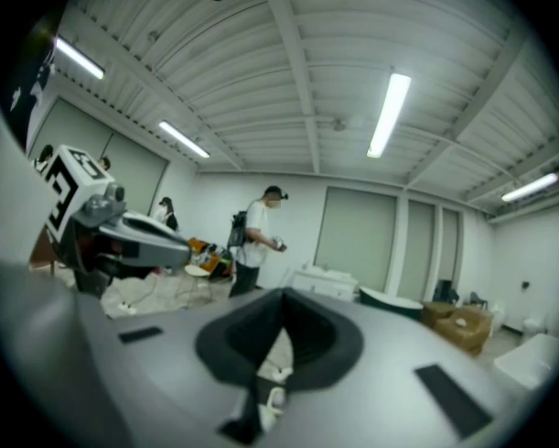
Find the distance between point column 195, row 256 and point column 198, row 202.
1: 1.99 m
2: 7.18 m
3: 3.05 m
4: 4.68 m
1

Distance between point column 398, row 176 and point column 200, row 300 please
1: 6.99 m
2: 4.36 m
2

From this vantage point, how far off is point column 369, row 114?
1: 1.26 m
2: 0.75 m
1

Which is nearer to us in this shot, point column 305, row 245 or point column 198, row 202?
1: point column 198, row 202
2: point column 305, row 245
2

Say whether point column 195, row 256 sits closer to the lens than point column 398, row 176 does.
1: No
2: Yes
1

